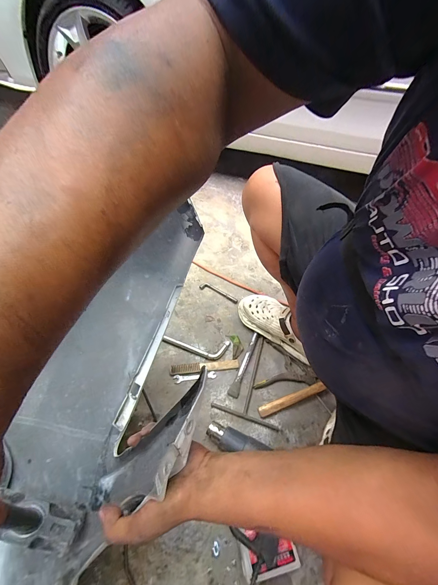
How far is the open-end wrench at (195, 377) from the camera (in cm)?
70.0
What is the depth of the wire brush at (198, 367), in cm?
71.3
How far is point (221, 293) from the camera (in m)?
0.872
